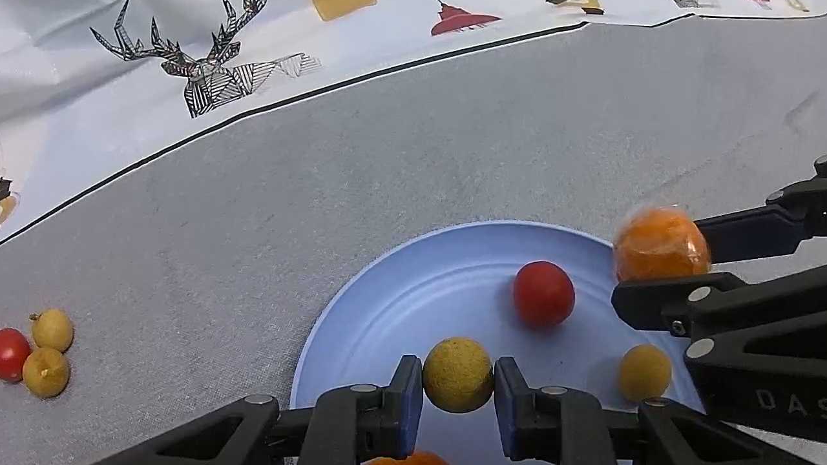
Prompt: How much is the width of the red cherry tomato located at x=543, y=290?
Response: 3 centimeters

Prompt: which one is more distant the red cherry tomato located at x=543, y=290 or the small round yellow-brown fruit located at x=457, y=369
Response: The red cherry tomato

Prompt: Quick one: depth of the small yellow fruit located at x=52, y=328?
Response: 19 centimeters

